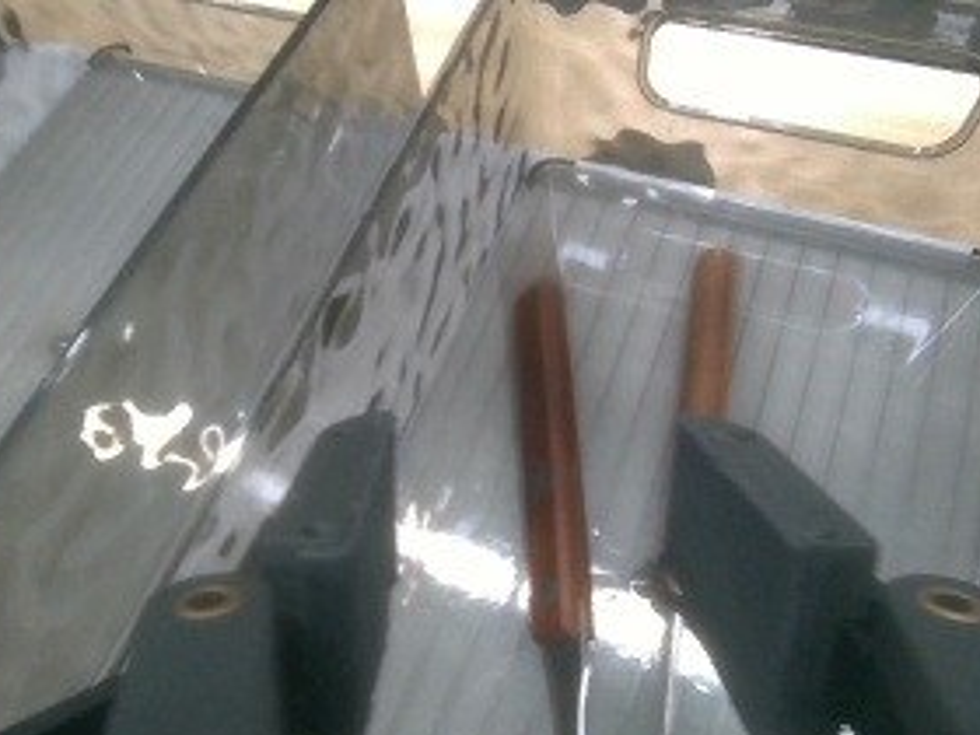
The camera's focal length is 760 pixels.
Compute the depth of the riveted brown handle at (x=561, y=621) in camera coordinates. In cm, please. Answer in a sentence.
The camera is 18 cm from the riveted brown handle at (x=561, y=621).
